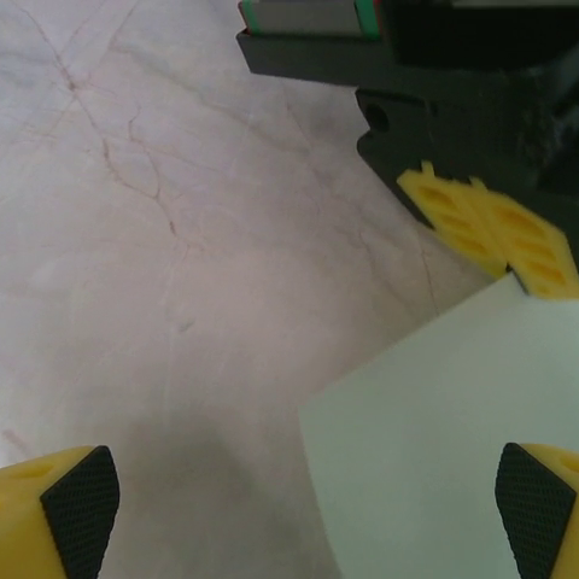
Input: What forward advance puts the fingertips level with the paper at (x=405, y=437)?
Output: 3.8 cm
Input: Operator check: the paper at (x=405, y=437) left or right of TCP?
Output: right
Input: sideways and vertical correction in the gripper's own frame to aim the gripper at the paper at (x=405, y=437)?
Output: right: 2.9 cm; down: 2.7 cm
